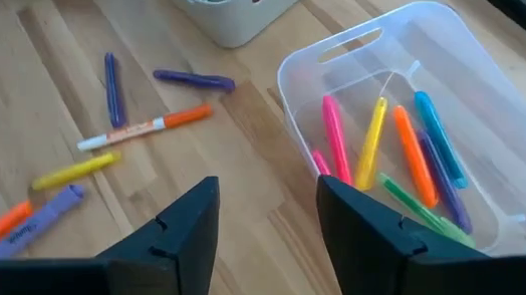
Is the orange highlighter at pixel (414, 156) positioned to the left or right of the gripper in this frame?
Right
Is the orange marker at pixel (6, 223) positioned to the left or right of the gripper in this frame?
Left
Is the yellow marker at pixel (70, 173) positioned to the left or right of the gripper in this frame?
Left
Is the purple marker at pixel (446, 188) positioned to the left or right of the gripper in this frame?
Right
How far must I push the gripper forward so the fingertips line up with the orange marker at pixel (6, 223)?
15.6 centimeters
Check the wrist cam and decide if the hand goes up or down to aim at the purple marker at pixel (446, 188).
Down
Along the approach direction, how far is the purple marker at pixel (446, 188) past the fingertips?
13.8 centimeters
How far should the fingers shift up or down, in the wrist frame, to be in line with the orange marker at pixel (6, 223)?
12.9 centimeters down
